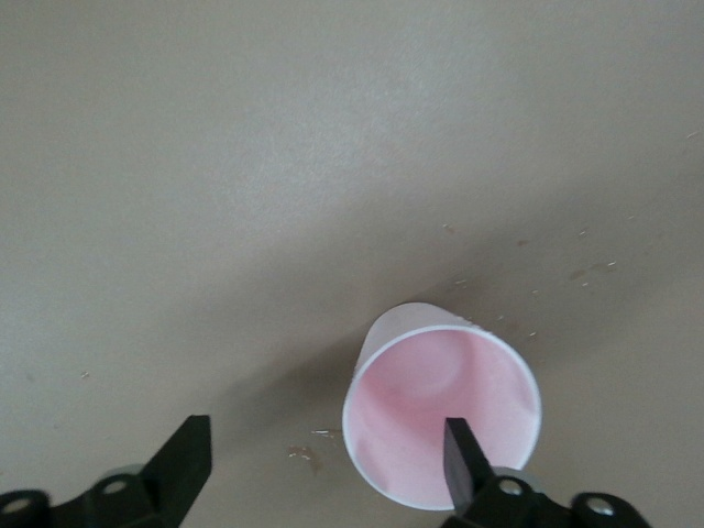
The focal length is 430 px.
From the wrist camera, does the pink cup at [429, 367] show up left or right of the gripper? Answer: Right.
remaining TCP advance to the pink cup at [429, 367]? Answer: 7.3 centimeters.
